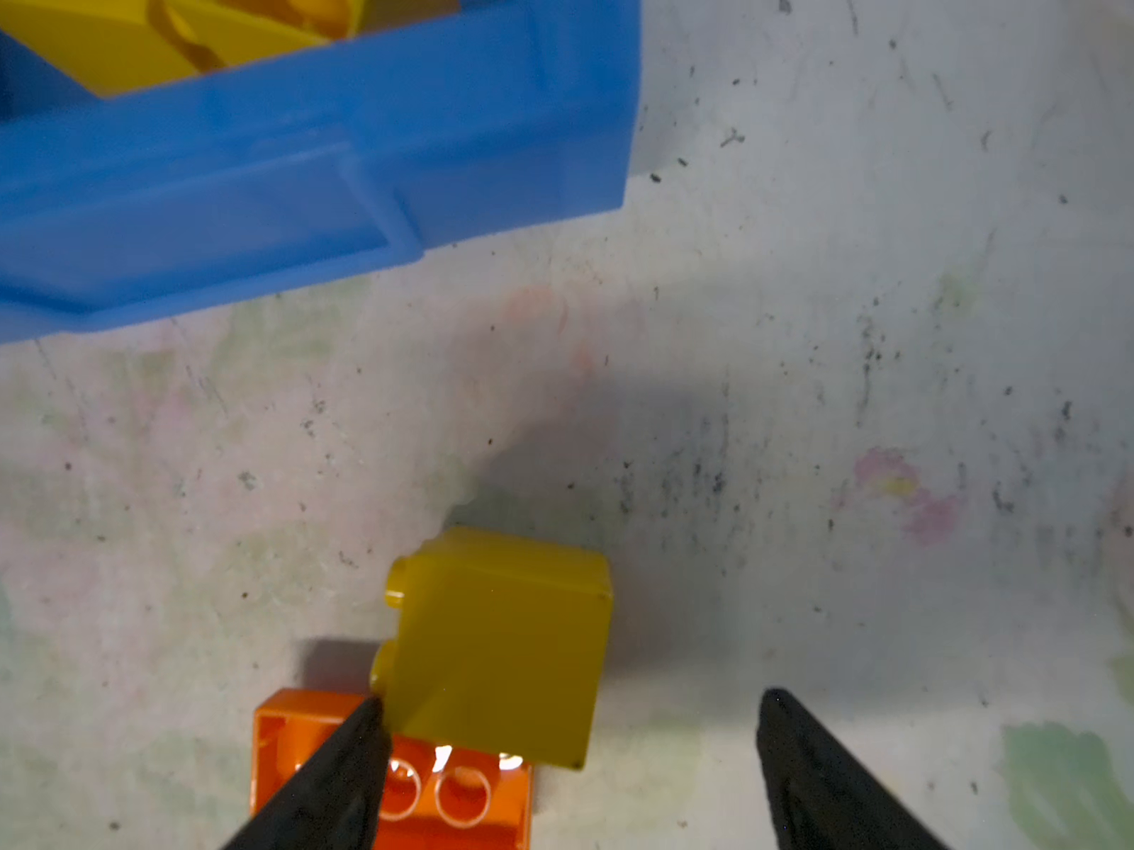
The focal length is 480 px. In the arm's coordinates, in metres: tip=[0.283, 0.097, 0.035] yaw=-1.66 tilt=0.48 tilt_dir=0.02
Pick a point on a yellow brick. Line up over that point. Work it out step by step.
Yellow brick: at (503, 647)
Spot straight below the gripper: (565, 711)
Error right in the image ≈ -0.011 m
Error up in the image ≈ 0.013 m
Image right, in the arm's axes = (cos(yaw), sin(yaw)) = (cos(-1.66), sin(-1.66)) = (-0.089, -0.996)
Image up, in the arm's axes = (-sin(yaw), cos(yaw)) = (0.996, -0.089)
Move = error right * image right + error up * image up = -0.011 * (-0.089, -0.996) + 0.013 * (0.996, -0.089) = (0.014, 0.010) m
Goal = tip + move = (0.283, 0.097) + (0.014, 0.010) = (0.297, 0.107) m
Distance to move = sqrt(0.014^2 + 0.010^2) = 0.017 m
Lined up before the move (within 0.02 m)? 0.017 < 0.02, so yes
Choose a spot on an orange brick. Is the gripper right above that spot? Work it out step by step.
Orange brick: at (460, 810)
Spot straight below the gripper: (565, 711)
Error right in the image ≈ -0.025 m
Error up in the image ≈ -0.028 m
Image right, in the arm's axes = (cos(yaw), sin(yaw)) = (cos(-1.66), sin(-1.66)) = (-0.089, -0.996)
Image up, in the arm's axes = (-sin(yaw), cos(yaw)) = (0.996, -0.089)
Move = error right * image right + error up * image up = -0.025 * (-0.089, -0.996) + (-0.028) * (0.996, -0.089) = (-0.026, 0.027) m
Goal = tip + move = (0.283, 0.097) + (-0.026, 0.027) = (0.257, 0.124) m
Distance to move = sqrt((-0.026)^2 + 0.027^2) = 0.037 m
Lined up (within 0.02 m)? 0.037 >= 0.02, so no
